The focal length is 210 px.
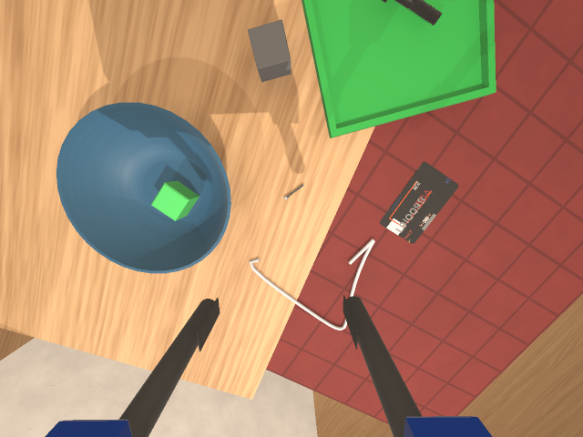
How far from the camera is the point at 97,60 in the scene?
213 mm

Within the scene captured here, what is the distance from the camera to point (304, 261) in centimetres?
26.8

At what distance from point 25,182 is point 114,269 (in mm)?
135

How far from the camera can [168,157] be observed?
0.761 feet

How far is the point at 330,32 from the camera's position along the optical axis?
0.676 feet

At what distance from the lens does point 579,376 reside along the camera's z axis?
1.320 meters

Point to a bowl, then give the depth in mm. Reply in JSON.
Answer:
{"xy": [127, 179], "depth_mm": 234}

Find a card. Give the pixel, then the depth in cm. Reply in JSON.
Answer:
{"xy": [419, 203], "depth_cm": 25.1}

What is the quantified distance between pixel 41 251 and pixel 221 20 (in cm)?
34.3

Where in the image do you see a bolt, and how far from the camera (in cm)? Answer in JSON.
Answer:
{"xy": [292, 192], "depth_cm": 24.3}

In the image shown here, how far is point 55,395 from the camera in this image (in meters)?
0.408

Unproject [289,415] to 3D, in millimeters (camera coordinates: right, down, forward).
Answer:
(-7, 564, 603)

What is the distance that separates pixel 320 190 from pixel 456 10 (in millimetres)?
214

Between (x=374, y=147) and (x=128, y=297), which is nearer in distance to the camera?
(x=374, y=147)

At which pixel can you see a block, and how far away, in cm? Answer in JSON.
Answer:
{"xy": [175, 199], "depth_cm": 21.5}

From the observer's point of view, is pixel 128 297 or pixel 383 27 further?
pixel 128 297

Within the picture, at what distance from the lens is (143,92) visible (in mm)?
220

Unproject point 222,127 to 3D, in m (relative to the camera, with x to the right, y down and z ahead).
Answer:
(-0.075, -0.099, 0.229)

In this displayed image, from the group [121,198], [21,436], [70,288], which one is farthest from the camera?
[21,436]

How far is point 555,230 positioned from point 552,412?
2.202m

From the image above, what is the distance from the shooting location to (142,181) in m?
0.238
